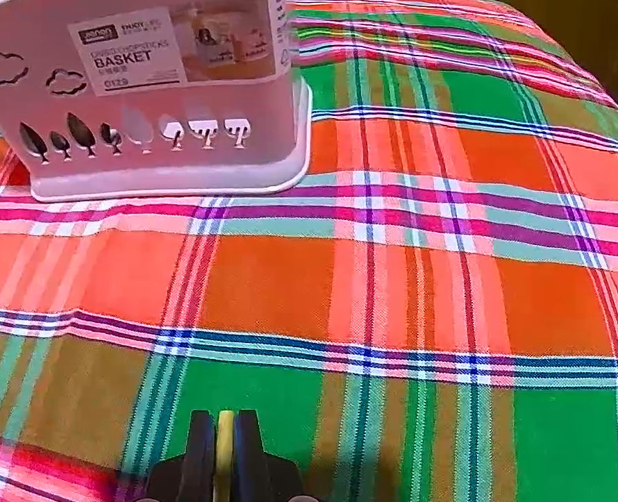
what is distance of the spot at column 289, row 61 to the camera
15.3 centimeters.

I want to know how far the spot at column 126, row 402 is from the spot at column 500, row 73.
27.7 centimeters.

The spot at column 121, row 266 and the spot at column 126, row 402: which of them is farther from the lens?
The spot at column 121, row 266.

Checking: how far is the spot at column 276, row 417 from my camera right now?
12.3 centimeters.

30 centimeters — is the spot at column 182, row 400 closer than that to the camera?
Yes.

